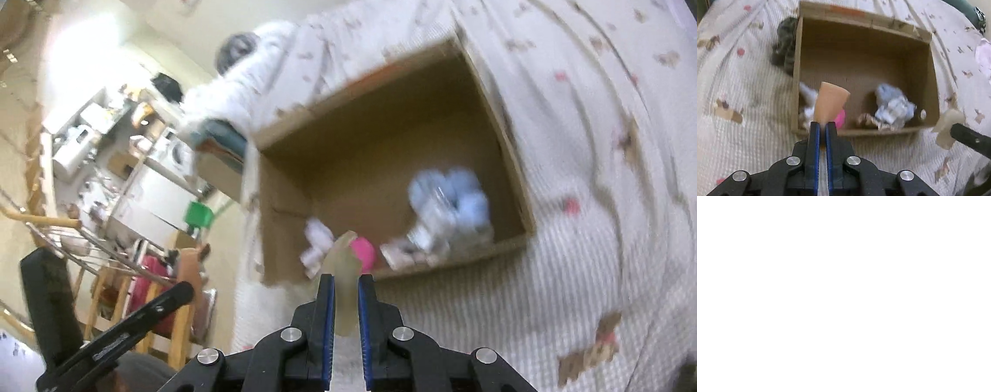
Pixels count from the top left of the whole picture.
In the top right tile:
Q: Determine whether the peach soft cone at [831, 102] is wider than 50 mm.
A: Nope.
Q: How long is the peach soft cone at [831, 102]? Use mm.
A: 32 mm.
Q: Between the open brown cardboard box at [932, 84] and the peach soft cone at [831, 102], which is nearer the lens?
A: The peach soft cone.
